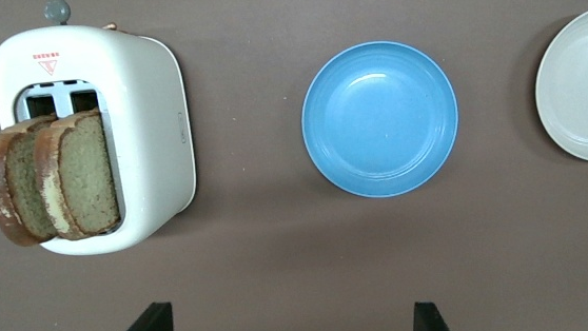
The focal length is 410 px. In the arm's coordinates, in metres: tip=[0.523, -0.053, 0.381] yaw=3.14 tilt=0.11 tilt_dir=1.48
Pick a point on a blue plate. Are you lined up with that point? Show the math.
Blue plate: at (378, 106)
Spot straight below the gripper: (315, 147)
Gap right in the picture ~ 0.083 m
Gap up in the picture ~ 0.049 m
Picture right, in the arm's axes = (cos(yaw), sin(yaw)) = (cos(3.14), sin(3.14)) = (-1.000, 0.002)
Picture up, in the arm's axes = (-sin(yaw), cos(yaw)) = (-0.002, -1.000)
Move = gap right * picture right + gap up * picture up = 0.083 * (-1.000, 0.002) + 0.049 * (-0.002, -1.000) = (-0.083, -0.049) m
Target = tip + move = (0.523, -0.053) + (-0.083, -0.049) = (0.440, -0.102) m
Length of the move = sqrt((-0.083)**2 + (-0.049)**2) = 0.096 m
Lined up (within 0.02 m)? 0.096 >= 0.02, so no
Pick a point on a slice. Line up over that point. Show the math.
Slice: at (6, 157)
Spot straight below the gripper: (315, 147)
Gap right in the picture ~ -0.238 m
Gap up in the picture ~ 0.036 m (as if seen from straight overhead; perspective puts the point's pixel below the landing spot)
Picture right, in the arm's axes = (cos(yaw), sin(yaw)) = (cos(3.14), sin(3.14)) = (-1.000, 0.002)
Picture up, in the arm's axes = (-sin(yaw), cos(yaw)) = (-0.002, -1.000)
Move = gap right * picture right + gap up * picture up = -0.238 * (-1.000, 0.002) + 0.036 * (-0.002, -1.000) = (0.238, -0.036) m
Target = tip + move = (0.523, -0.053) + (0.238, -0.036) = (0.761, -0.089) m
Length of the move = sqrt(0.238**2 + (-0.036)**2) = 0.241 m
Lined up to begin with (within 0.02 m)? 0.241 >= 0.02, so no
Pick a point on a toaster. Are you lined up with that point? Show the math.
Toaster: at (62, 70)
Spot straight below the gripper: (315, 147)
Gap right in the picture ~ -0.226 m
Gap up in the picture ~ 0.104 m
Picture right, in the arm's axes = (cos(yaw), sin(yaw)) = (cos(3.14), sin(3.14)) = (-1.000, 0.002)
Picture up, in the arm's axes = (-sin(yaw), cos(yaw)) = (-0.002, -1.000)
Move = gap right * picture right + gap up * picture up = -0.226 * (-1.000, 0.002) + 0.104 * (-0.002, -1.000) = (0.226, -0.104) m
Target = tip + move = (0.523, -0.053) + (0.226, -0.104) = (0.749, -0.157) m
Length of the move = sqrt(0.226**2 + (-0.104)**2) = 0.249 m
Lined up (within 0.02 m)? 0.249 >= 0.02, so no
